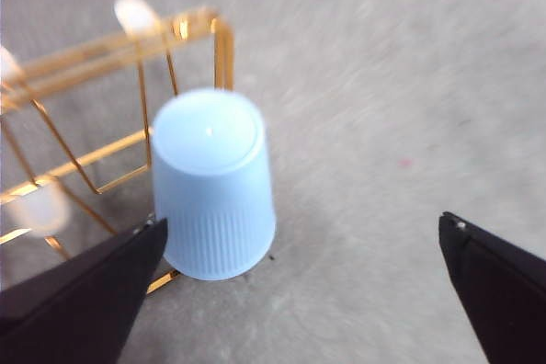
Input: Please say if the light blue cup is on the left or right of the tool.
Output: Left.
